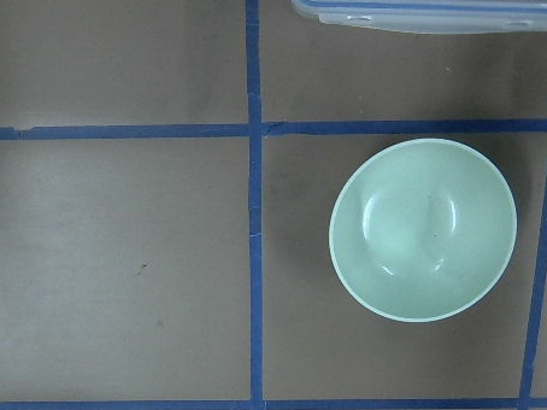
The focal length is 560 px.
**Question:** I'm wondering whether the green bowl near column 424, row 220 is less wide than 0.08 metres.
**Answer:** no

